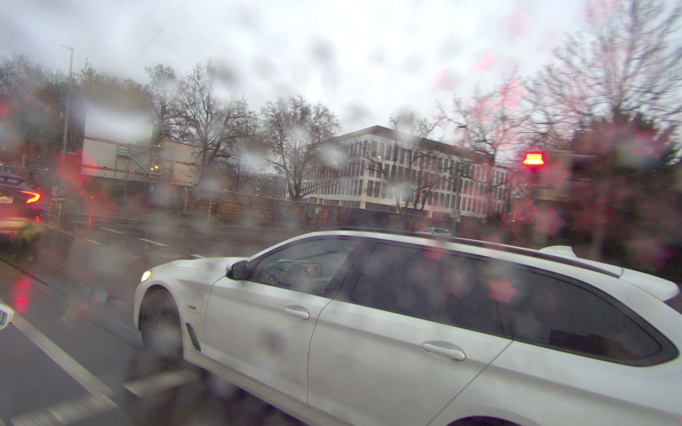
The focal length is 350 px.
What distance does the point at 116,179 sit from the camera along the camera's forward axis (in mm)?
31764

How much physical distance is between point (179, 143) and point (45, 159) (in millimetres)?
49086

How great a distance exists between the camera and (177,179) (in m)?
52.2

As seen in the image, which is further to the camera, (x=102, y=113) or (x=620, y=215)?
(x=102, y=113)

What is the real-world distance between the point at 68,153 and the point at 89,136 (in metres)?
20.5

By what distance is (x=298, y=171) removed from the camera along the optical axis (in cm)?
6090

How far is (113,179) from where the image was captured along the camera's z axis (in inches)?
1247

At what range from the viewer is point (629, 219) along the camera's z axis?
1801cm

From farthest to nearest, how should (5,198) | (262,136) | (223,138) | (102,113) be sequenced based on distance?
(102,113), (262,136), (223,138), (5,198)

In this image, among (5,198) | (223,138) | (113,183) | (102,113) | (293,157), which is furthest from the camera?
(293,157)

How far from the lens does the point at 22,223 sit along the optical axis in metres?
7.26

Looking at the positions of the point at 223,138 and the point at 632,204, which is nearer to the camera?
the point at 632,204

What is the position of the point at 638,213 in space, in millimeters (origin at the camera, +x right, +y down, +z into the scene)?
(15796, -465, 18732)

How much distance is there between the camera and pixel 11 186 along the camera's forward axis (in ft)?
23.3

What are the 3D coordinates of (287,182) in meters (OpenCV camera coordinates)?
(-9.67, -6.86, 62.12)

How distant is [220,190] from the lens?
26.1m

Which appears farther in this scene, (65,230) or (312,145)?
(312,145)

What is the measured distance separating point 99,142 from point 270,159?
1127 inches

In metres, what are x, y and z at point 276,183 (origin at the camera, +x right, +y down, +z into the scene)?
(-12.83, -7.40, 68.57)

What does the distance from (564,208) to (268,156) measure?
4748 cm

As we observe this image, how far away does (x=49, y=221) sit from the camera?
300 inches

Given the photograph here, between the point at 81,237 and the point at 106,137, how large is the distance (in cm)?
1043

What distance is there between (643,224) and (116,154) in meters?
45.1
